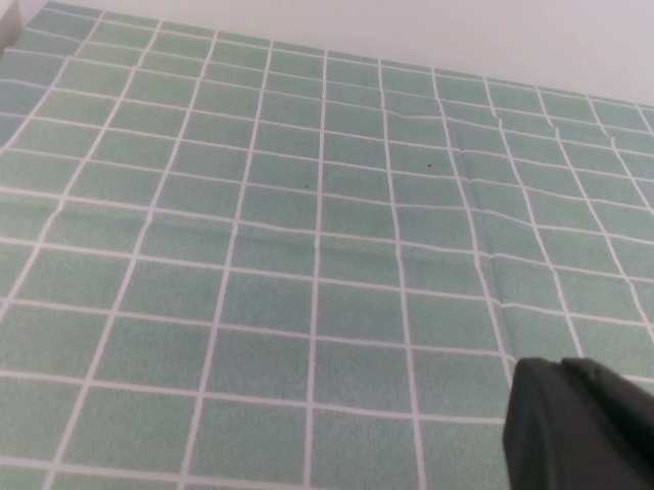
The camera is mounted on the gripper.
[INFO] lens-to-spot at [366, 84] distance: 68.7 cm
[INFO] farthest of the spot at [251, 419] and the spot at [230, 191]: the spot at [230, 191]
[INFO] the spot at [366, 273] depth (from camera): 44.6 cm
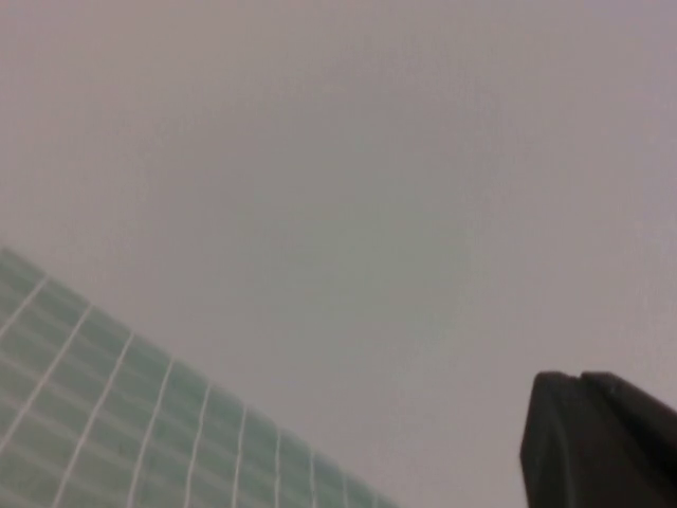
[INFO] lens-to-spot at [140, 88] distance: 51.5 cm
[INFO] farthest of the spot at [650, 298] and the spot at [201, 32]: the spot at [650, 298]
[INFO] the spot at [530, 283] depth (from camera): 60.2 cm
